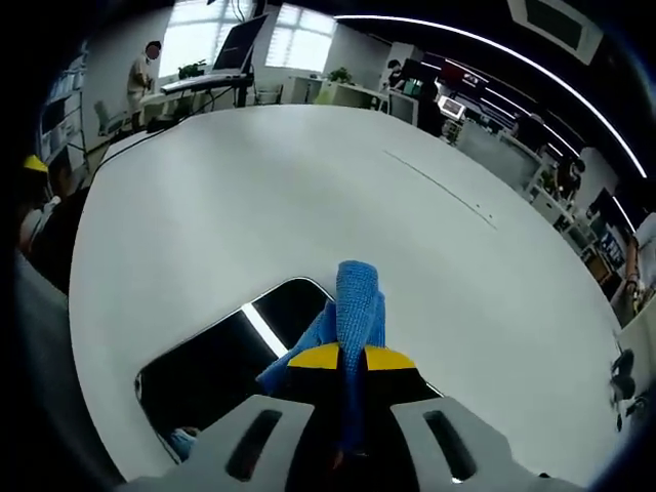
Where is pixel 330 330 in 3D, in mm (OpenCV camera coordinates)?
(-6, 50, 125)

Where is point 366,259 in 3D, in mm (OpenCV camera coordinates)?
(24, 11, 194)

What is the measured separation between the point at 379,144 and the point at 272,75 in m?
4.805

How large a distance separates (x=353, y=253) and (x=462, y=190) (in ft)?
1.192

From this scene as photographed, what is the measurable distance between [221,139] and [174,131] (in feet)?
0.571

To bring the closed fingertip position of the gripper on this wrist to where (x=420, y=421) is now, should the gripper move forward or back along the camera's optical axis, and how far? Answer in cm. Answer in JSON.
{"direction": "back", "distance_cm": 8.4}

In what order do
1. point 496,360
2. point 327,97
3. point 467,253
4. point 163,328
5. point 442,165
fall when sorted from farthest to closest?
point 327,97, point 442,165, point 467,253, point 496,360, point 163,328

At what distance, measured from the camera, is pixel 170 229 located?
16.0 centimetres

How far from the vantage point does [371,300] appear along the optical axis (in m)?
0.119

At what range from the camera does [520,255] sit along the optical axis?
291 millimetres

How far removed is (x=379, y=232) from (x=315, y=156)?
0.187 meters

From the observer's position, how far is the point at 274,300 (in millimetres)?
139

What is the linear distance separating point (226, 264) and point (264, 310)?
0.175ft

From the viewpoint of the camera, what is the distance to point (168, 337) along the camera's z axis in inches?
3.95

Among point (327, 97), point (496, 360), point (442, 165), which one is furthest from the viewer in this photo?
point (327, 97)

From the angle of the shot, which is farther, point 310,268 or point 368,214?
point 368,214

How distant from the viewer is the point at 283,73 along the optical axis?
349.6cm

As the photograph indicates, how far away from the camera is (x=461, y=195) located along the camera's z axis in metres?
0.385

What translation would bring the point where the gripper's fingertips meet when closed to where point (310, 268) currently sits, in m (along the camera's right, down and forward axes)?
(-0.036, -0.039, 0.044)

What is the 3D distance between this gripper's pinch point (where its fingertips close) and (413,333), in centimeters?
5.1

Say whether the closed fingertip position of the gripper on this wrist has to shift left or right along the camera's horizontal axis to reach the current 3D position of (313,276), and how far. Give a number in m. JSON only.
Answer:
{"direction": "left", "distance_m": 0.032}

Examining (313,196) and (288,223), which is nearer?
(288,223)

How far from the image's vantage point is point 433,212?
0.957 ft

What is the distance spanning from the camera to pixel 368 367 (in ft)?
0.253

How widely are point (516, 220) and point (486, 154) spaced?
0.664 meters

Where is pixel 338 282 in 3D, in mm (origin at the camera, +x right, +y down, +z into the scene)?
(-1, 21, 130)

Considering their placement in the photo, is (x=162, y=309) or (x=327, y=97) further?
(x=327, y=97)
